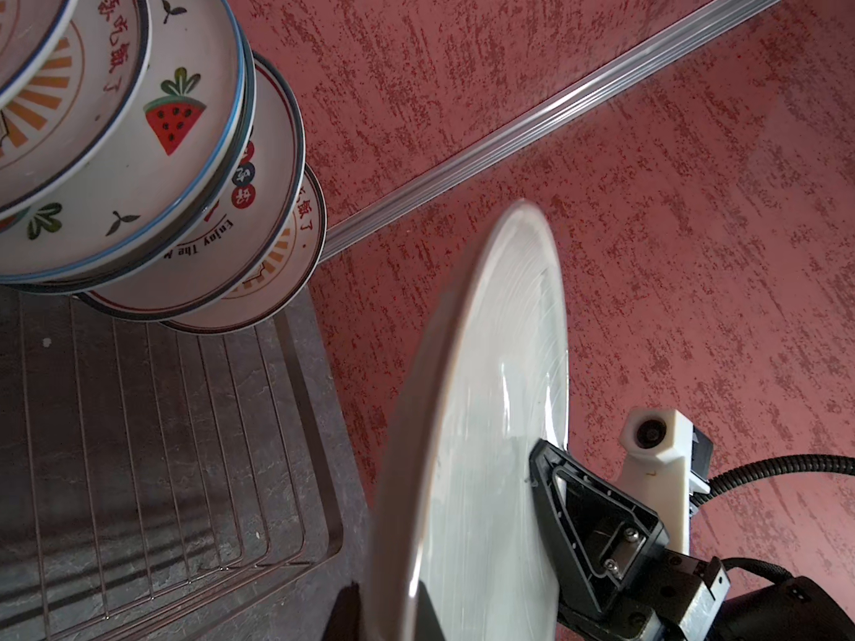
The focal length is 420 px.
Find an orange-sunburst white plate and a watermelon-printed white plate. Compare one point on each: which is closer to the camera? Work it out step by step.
Orange-sunburst white plate: pixel (263, 292), depth ≈ 34.9 cm
Watermelon-printed white plate: pixel (148, 174), depth ≈ 21.7 cm
Depths: 21.7 < 34.9
Answer: watermelon-printed white plate
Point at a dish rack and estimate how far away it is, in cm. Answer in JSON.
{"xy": [70, 488], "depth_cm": 26.5}
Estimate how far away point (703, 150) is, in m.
0.626
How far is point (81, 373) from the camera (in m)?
0.300
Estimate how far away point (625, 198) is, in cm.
65.5
